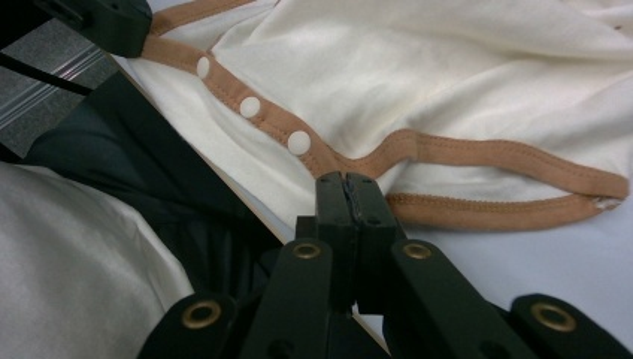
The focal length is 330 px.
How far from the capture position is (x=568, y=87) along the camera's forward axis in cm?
14.7

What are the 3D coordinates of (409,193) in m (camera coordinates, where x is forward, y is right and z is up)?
(0.127, 0.037, -0.006)

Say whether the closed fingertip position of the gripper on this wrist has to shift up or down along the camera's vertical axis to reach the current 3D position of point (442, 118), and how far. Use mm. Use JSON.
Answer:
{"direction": "up", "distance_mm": 34}

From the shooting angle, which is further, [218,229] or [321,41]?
[218,229]

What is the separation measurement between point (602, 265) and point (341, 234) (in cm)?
11.1

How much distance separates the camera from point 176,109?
0.565 feet

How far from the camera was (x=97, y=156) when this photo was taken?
297 millimetres

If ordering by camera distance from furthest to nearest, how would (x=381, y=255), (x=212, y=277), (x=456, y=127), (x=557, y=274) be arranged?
(x=212, y=277) → (x=456, y=127) → (x=557, y=274) → (x=381, y=255)

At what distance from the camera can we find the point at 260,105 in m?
0.143

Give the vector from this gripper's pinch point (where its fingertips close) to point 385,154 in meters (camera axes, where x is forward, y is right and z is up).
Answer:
(0.012, 0.018, 0.016)

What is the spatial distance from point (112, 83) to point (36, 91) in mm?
1098

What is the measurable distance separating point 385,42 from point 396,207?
0.290 feet

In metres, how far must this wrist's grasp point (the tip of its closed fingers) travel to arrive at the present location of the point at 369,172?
0.020

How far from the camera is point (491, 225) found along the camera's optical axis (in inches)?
5.09

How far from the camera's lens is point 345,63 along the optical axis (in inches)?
6.24

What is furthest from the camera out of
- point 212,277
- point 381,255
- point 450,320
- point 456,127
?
point 212,277

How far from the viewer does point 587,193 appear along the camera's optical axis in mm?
127

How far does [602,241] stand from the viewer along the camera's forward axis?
0.123 metres

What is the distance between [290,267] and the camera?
64 mm

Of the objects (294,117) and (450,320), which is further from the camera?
(294,117)

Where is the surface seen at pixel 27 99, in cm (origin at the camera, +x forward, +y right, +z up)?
(110.4, -98.8, 27.3)

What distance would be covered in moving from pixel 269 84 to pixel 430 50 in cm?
8.0

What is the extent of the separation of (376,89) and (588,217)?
0.100 m

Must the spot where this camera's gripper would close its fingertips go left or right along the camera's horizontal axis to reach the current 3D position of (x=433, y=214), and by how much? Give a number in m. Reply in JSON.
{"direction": "right", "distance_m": 0.039}

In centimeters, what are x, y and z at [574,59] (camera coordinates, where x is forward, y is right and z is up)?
(14.7, 11.8, 5.5)

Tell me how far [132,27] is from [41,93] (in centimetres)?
130.4

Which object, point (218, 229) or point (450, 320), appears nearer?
point (450, 320)
